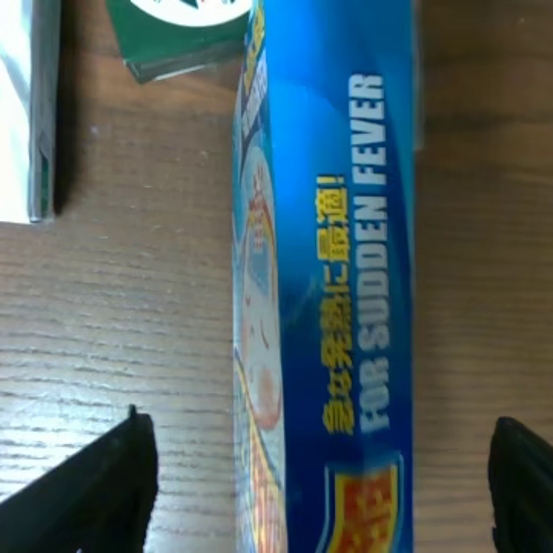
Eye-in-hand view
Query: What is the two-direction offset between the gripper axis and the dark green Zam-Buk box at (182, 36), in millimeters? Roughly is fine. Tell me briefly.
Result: The gripper should go 43 millimeters left and 74 millimeters up.
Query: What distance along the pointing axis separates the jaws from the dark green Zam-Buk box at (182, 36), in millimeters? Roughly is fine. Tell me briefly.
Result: Approx. 94 millimeters.
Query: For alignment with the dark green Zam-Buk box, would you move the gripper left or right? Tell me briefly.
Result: Left, as far as I can tell.
